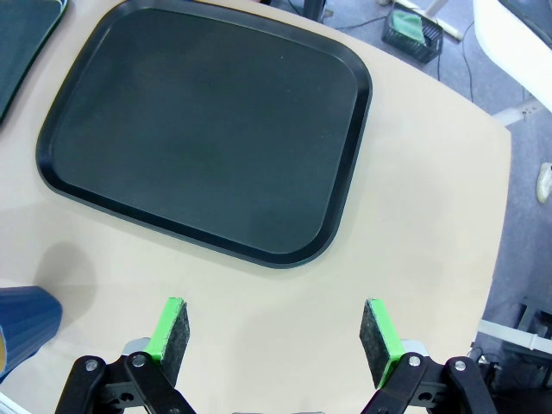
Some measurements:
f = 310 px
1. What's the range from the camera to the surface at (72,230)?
28.4 cm.
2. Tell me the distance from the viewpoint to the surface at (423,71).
139.0 cm.
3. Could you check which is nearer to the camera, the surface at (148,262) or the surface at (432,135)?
The surface at (148,262).
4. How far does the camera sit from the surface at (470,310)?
33.9 cm.
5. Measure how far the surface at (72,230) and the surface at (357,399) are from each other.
37.2 cm.
